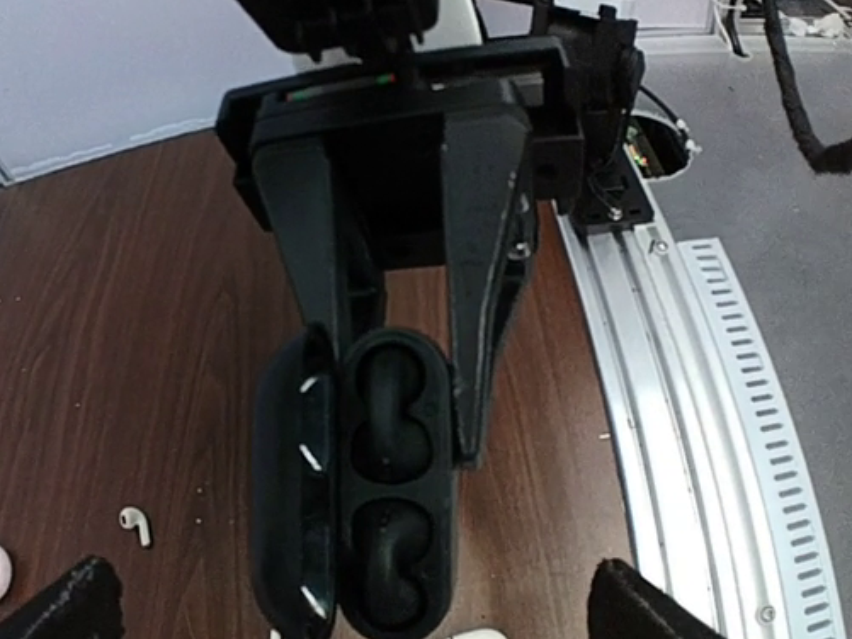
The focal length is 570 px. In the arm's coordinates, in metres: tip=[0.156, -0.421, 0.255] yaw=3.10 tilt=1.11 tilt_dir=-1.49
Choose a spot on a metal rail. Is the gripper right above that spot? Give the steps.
Metal rail: pixel (706, 441)
Going straight down, the gripper lands at: (364, 604)
Offset right in the picture ≈ 0.170 m
Offset up in the picture ≈ 0.108 m
Picture right, in the arm's axes = (cos(yaw), sin(yaw)) = (cos(3.10), sin(3.10)) = (-0.999, 0.042)
Picture up, in the arm's axes = (-sin(yaw), cos(yaw)) = (-0.042, -0.999)
Move = offset right × picture right + offset up × picture up = 0.170 × (-0.999, 0.042) + 0.108 × (-0.042, -0.999) = (-0.174, -0.101) m
Goal = tip + move = (0.156, -0.421) + (-0.174, -0.101) = (-0.018, -0.522) m
Distance to move = √((-0.174)² + (-0.101)²) = 0.201 m
Lined up (within 0.02 m)? 0.201 ≥ 0.02, so no
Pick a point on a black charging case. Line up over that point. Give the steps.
Black charging case: pixel (369, 500)
Going straight down, the gripper lands at: (364, 604)
Offset right in the picture ≈ 0.002 m
Offset up in the picture ≈ 0.020 m
Picture right, in the arm's axes = (cos(yaw), sin(yaw)) = (cos(3.10), sin(3.10)) = (-0.999, 0.042)
Picture up, in the arm's axes = (-sin(yaw), cos(yaw)) = (-0.042, -0.999)
Move = offset right × picture right + offset up × picture up = 0.002 × (-0.999, 0.042) + 0.020 × (-0.042, -0.999) = (-0.003, -0.020) m
Goal = tip + move = (0.156, -0.421) + (-0.003, -0.020) = (0.153, -0.441) m
Distance to move = √((-0.003)² + (-0.020)²) = 0.02022 m
Lined up already (within 0.02 m)? 0.02022 ≥ 0.02, so no
